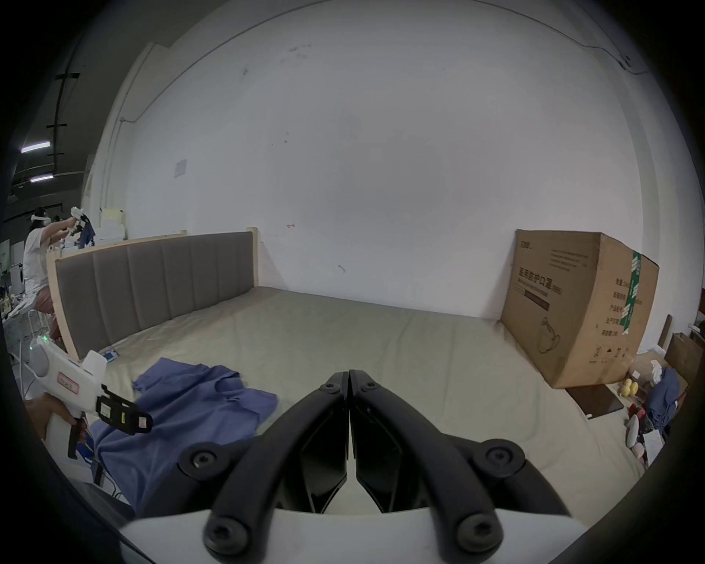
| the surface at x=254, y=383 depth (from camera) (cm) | 45.0 |
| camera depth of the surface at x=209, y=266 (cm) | 89.1 |
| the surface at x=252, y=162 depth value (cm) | 114.1 |
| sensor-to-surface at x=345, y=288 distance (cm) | 116.2 |
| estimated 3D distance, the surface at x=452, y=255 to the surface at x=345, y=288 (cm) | 60.0 |
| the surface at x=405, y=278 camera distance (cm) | 106.1 |
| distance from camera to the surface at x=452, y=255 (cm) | 97.2 |
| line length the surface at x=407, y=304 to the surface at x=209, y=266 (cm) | 105.1 |
